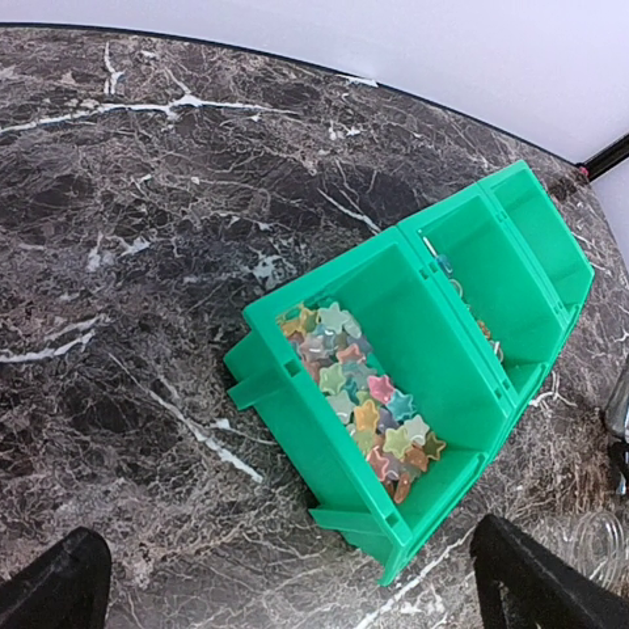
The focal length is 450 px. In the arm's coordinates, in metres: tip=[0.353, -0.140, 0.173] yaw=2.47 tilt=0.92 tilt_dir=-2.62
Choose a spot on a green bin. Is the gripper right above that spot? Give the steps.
Green bin: at (422, 333)
Spot straight below the gripper: (164, 522)
Offset right in the picture ≈ 0.143 m
Offset up in the picture ≈ 0.114 m
Picture right, in the arm's axes = (cos(yaw), sin(yaw)) = (cos(2.47), sin(2.47)) = (-0.783, 0.622)
Picture up, in the arm's axes = (-sin(yaw), cos(yaw)) = (-0.622, -0.783)
Move = offset right * picture right + offset up * picture up = 0.143 * (-0.783, 0.622) + 0.114 * (-0.622, -0.783) = (-0.183, 0.000) m
New position = tip + move = (0.353, -0.140) + (-0.183, 0.000) = (0.170, -0.140) m
Length of the move = sqrt((-0.183)^2 + 0.000^2) = 0.183 m
Lined up (within 0.02 m)? 0.183 >= 0.02, so no
